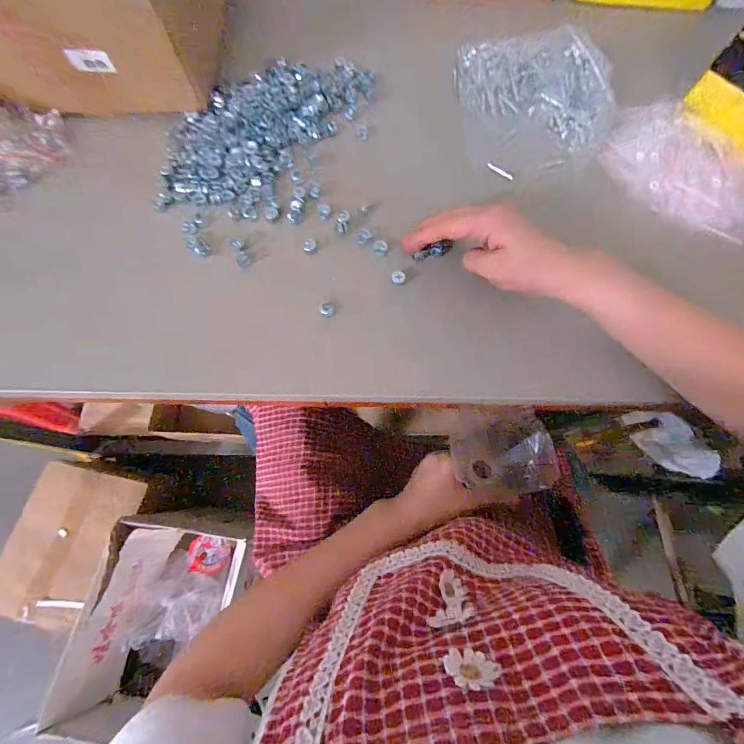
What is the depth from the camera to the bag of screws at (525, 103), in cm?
44.6
